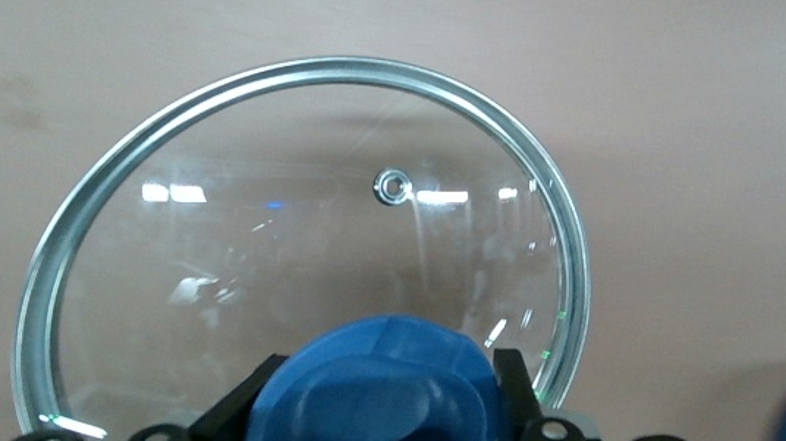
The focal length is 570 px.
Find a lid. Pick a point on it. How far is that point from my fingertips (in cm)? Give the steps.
Where the fingertips would meet: at (391, 374), depth ≈ 16.4 cm
Lid: at (310, 197), depth ≈ 31.3 cm
Ahead = object depth - fingertip depth = 31.3 - 16.4 = 14.9 cm
Right of the fingertips ≈ -5.4 cm
Down from the fingertips ≈ -4.2 cm
Total distance = sqrt(ahead^2 + right^2 + down^2) = sqrt(14.9^2 + (-5.4)^2 + (-4.2)^2) = 16.4 cm
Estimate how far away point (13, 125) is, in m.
0.31
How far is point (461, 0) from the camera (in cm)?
32.5
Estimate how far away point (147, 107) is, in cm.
31.8
